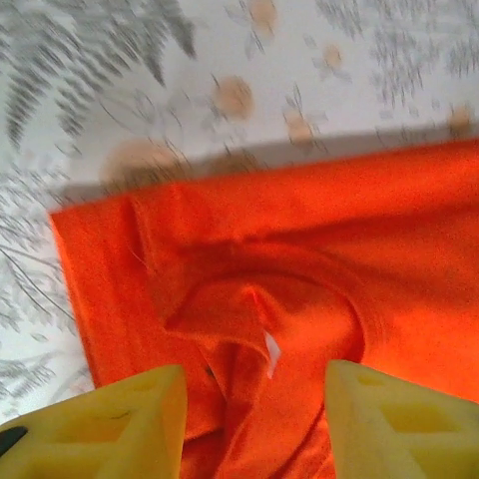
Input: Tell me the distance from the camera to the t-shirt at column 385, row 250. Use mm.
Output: 198 millimetres.
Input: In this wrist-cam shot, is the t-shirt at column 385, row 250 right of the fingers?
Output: Yes.
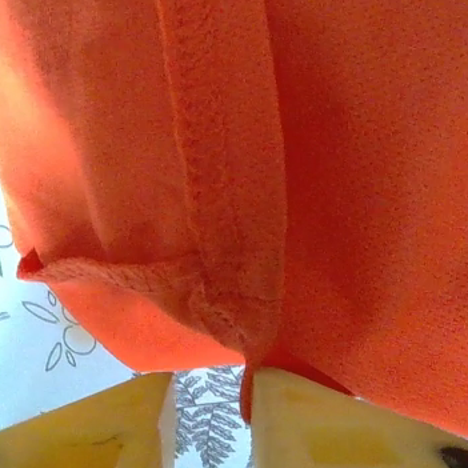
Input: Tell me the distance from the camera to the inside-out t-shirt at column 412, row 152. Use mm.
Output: 120 millimetres.
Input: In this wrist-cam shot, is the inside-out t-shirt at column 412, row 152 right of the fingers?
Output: Yes.
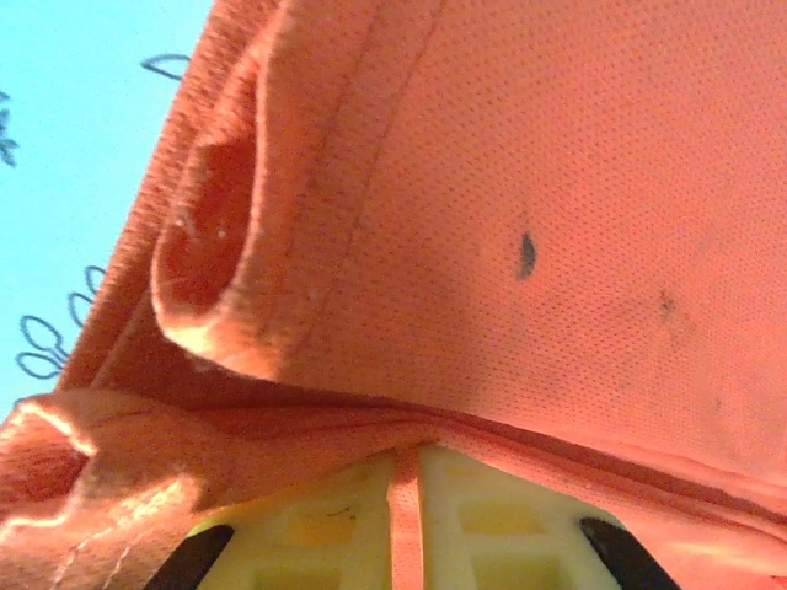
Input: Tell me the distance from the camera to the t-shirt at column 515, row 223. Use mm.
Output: 80 millimetres.
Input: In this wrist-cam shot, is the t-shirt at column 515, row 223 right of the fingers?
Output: Yes.
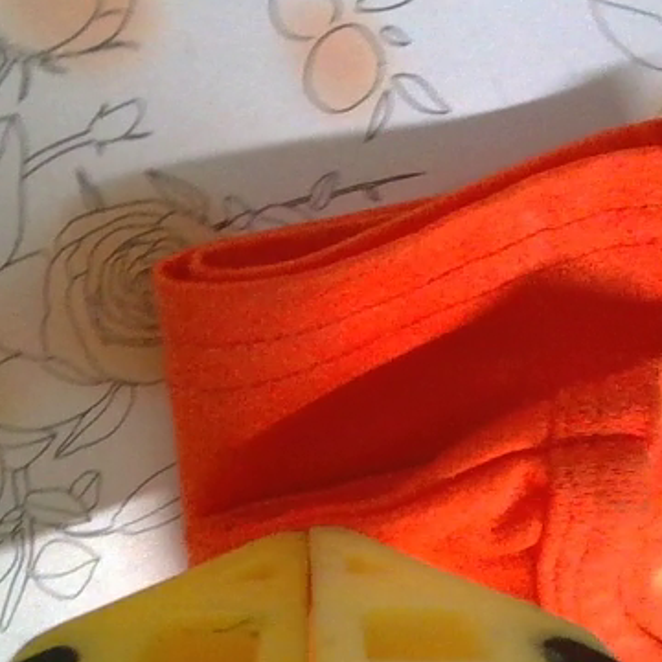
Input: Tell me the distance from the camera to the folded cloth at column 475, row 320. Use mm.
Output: 107 millimetres.
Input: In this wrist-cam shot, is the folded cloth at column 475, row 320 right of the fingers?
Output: Yes.
